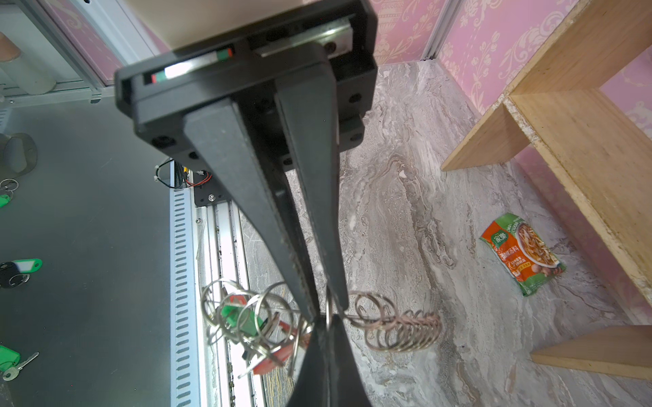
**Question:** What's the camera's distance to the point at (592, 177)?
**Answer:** 12.7in.

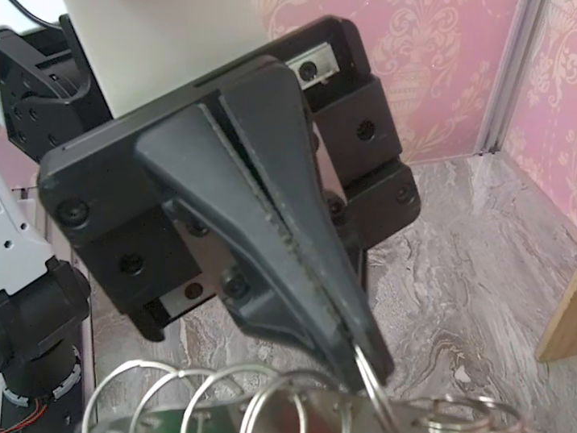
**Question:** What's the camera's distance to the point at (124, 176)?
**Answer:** 5.9in.

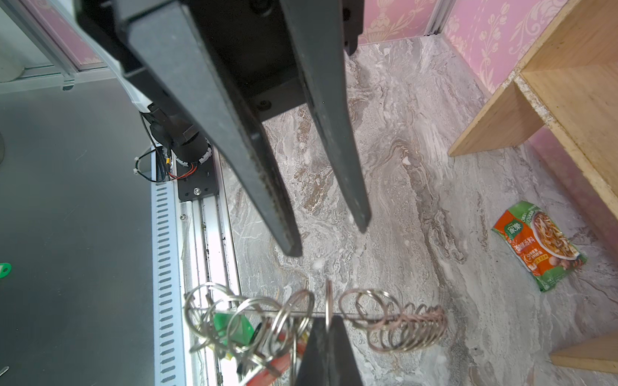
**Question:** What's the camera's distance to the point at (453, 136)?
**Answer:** 22.8in.

